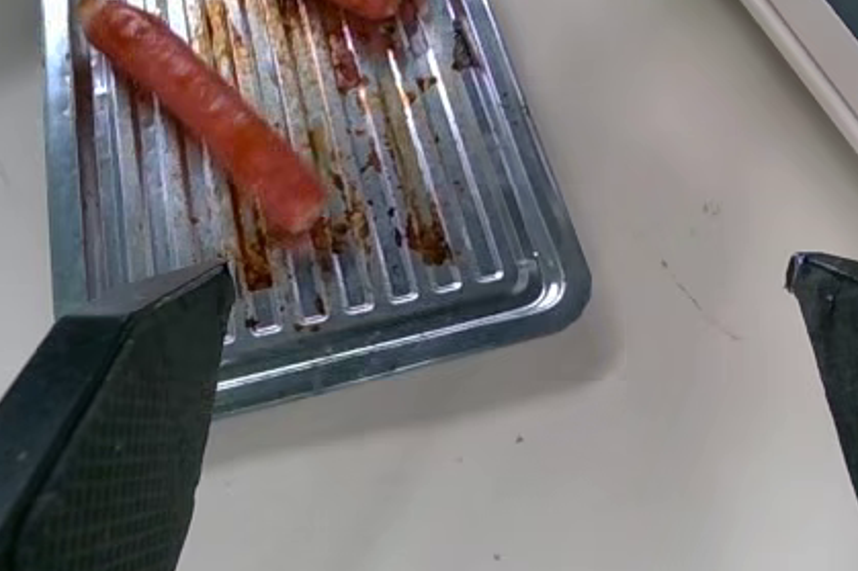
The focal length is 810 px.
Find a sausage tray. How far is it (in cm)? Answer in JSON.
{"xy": [443, 252], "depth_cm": 23.3}
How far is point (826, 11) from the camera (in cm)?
25.0
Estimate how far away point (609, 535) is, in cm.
20.9
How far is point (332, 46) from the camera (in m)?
0.272
